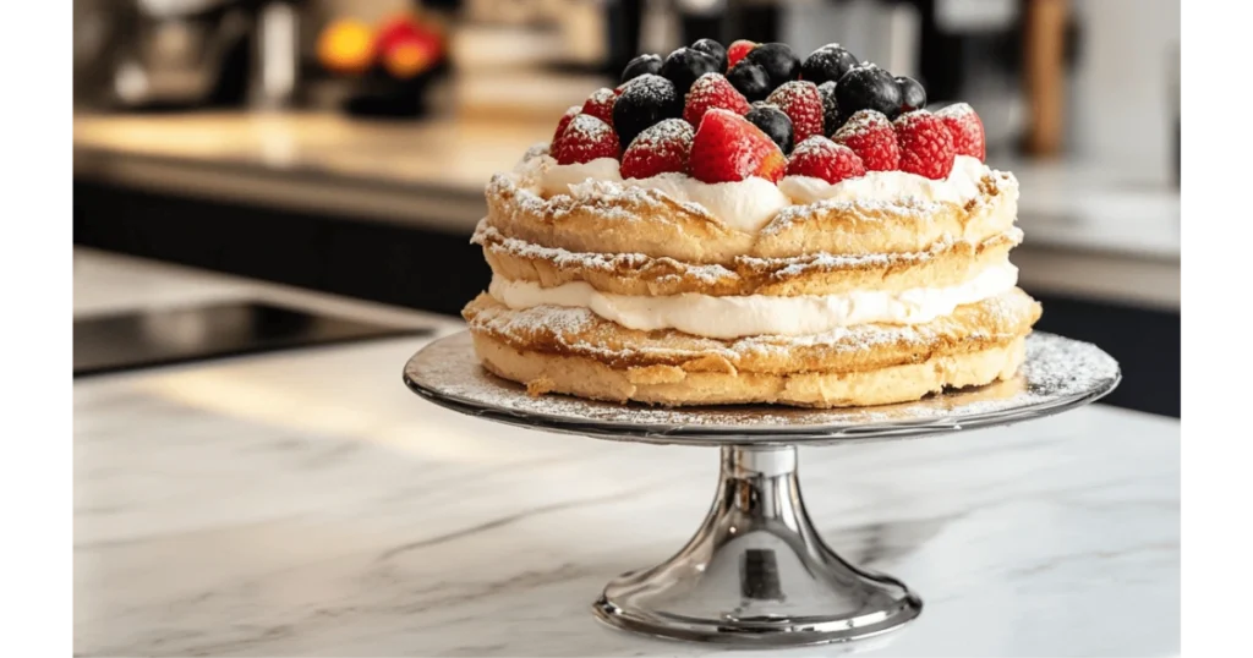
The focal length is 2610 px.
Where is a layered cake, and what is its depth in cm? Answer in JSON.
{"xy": [754, 241], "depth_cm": 95.9}
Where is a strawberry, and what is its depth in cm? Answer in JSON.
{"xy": [733, 151], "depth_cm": 96.0}
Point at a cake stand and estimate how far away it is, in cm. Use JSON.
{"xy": [761, 493], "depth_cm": 101.3}
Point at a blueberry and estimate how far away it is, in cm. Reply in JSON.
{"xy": [644, 105], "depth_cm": 99.9}
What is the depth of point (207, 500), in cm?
116.7
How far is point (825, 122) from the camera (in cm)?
100.9
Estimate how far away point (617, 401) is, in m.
0.96
